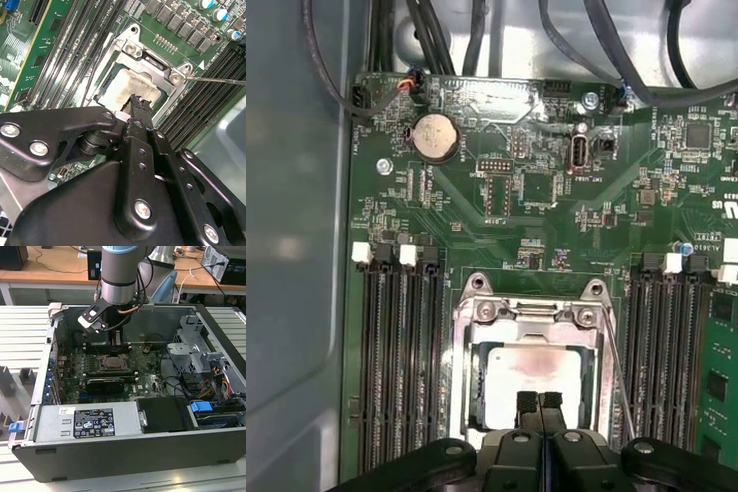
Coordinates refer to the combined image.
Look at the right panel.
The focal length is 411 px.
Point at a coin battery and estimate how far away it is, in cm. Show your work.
Location: (435, 135)
Opposite edges: (418, 119), (453, 154)
Size in the image = sqrt((453 - 418)^2 + (154 - 119)^2) = 49 px
Actual size: about 2.2 cm
Distance from the camera = focal length * actual size / size in the image = 411 * 2.2 / 49 = 18.5 cm
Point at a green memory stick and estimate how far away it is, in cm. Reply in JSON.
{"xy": [724, 381], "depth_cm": 17.2}
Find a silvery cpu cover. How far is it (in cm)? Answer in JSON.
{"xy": [535, 312], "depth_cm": 18.8}
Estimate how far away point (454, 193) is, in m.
0.192
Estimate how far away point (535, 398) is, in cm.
14.9
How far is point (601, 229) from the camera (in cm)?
19.2
